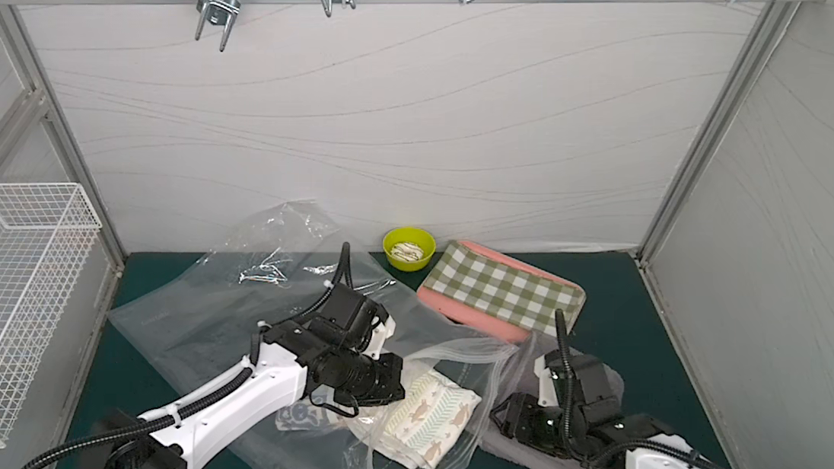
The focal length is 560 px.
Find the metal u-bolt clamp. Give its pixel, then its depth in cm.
(216, 3), 80.2 cm
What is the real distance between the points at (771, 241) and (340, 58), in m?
0.77
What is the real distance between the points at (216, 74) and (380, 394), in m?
0.62
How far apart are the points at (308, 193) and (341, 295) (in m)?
0.51
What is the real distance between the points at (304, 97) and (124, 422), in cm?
69.0
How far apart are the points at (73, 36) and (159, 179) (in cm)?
28.4
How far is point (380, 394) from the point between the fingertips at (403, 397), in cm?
10.6
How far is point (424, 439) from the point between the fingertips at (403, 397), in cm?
11.0
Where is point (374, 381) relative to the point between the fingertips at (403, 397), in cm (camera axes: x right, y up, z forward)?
-4.6, 3.6, -9.3
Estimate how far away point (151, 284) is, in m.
1.18
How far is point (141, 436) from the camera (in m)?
0.48
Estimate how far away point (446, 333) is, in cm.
105.2
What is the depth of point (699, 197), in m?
1.12
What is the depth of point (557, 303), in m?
1.15
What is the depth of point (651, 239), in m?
1.23
